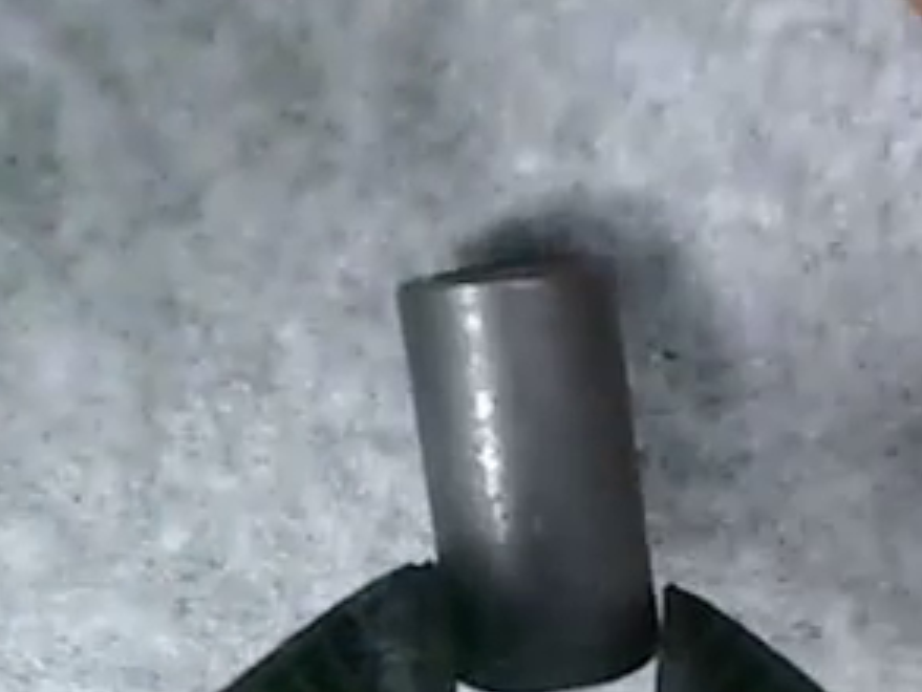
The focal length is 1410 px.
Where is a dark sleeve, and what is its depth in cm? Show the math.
Position in the image: (523, 473)
Opposite edges: (501, 267), (566, 686)
Apparent size = √((566 − 501)² + (686 − 267)²) = 424 px
Real size ≈ 3.4 cm
Distance = focal length × real size ÷ apparent size = 1410 × 3.4 ÷ 424 = 11.3 cm
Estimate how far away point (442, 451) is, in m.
0.11
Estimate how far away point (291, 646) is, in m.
0.11
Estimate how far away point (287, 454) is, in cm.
13.6
